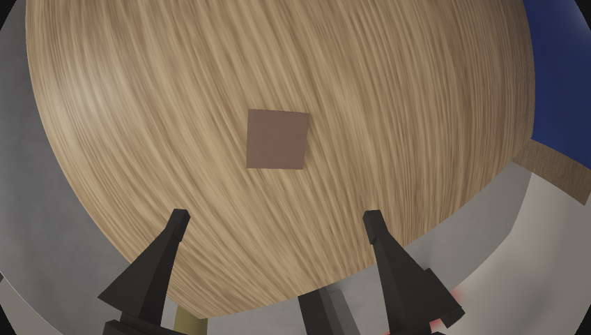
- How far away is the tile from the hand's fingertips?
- Roughly 9.3cm.
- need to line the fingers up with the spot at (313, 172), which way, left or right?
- Should be right.
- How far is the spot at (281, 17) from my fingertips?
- About 16.8cm straight-line.
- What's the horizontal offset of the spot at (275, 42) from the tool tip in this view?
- Approximately 0.2cm left.
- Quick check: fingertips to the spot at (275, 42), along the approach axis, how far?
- That'd be 11.9cm.
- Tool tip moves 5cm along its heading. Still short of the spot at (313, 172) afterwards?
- Yes.
